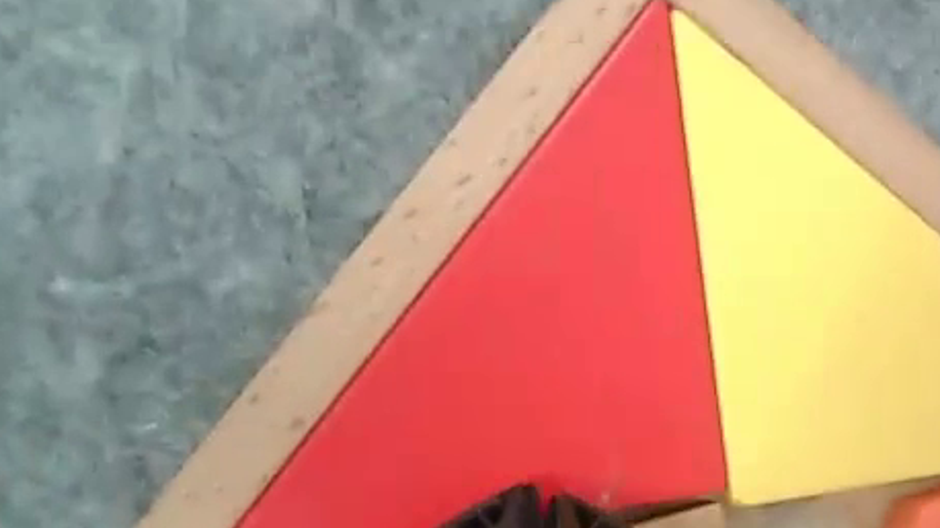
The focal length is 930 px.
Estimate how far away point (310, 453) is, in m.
0.13
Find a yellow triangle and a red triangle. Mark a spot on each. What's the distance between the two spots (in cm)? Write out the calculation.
Yellow triangle: at (877, 362), depth ≈ 13.8 cm
Red triangle: at (549, 362), depth ≈ 13.0 cm
Offset across the image ≈ 4.8 cm
Depth offset = 13.8 - 13.0 = 0.8 cm
Straight-line distance = √(offset across the image² + depth offset²) = √(4.8² + 0.8²) = 4.9 cm
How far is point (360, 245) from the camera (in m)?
0.13
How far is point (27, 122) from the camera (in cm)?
12.9
